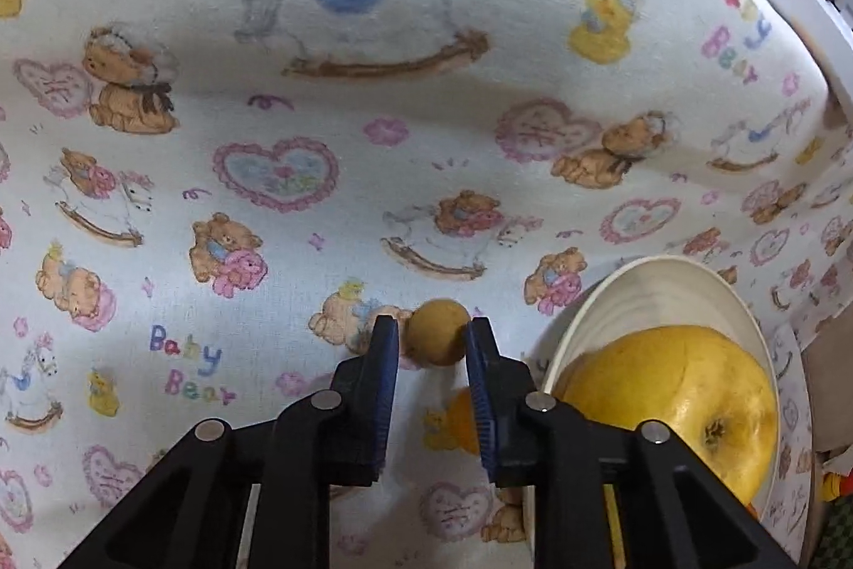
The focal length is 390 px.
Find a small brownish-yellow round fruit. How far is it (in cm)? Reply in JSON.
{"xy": [438, 332], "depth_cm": 12.2}
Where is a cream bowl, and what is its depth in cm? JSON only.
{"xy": [668, 287], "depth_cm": 16.9}
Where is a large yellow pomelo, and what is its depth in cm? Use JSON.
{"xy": [681, 399], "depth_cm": 8.2}
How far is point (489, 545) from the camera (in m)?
0.111
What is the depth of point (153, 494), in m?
0.044
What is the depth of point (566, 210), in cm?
12.6
